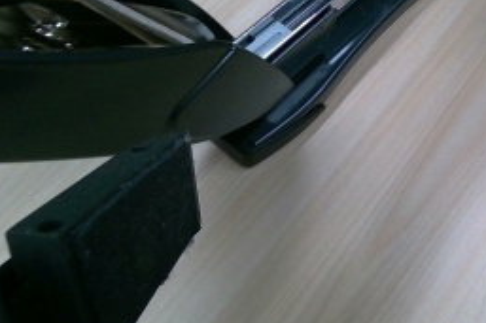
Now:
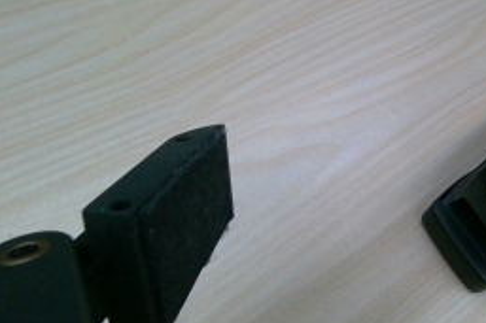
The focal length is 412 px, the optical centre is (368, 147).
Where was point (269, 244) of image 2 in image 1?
[30, 184]
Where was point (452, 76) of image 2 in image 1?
out of view
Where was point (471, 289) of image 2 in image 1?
[245, 165]
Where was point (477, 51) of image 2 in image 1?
out of view
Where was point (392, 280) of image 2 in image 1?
hidden
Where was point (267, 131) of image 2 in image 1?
hidden
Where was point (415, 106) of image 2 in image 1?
hidden
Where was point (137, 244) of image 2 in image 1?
on the gripper
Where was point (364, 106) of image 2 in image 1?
hidden
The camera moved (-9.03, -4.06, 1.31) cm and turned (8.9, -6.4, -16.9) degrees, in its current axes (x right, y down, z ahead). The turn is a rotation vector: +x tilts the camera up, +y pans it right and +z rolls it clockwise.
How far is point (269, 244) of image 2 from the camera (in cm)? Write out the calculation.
Match in image 1: (30, 184)
Lens distortion: small
Without the rotation = (30, 184) rotated by (-8.9, 6.4, 16.9) degrees = (93, 156)
Parallax in x = 93 − 269 = -176 px
Pixels from centre = 93 − 368 = -275 px
Depth = (focal length × move right − pixels from centre × move ahead) / parallax = (412 × (-9.03) − (-275) × 1.31) / (-176) = (-3720.36 − (-360.25)) / (-176) = -3360.11 / (-176) = 19.1 cm
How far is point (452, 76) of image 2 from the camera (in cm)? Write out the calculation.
Match in image 1: out of view, so can't triangulate
Estimated depth ≈ 25.5 cm
